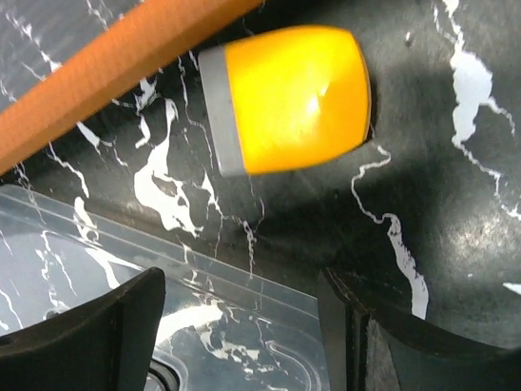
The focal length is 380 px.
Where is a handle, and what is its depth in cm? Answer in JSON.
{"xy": [160, 29], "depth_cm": 12.3}
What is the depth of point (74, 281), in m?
0.206
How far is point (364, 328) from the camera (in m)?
0.089
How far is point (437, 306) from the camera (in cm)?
14.1
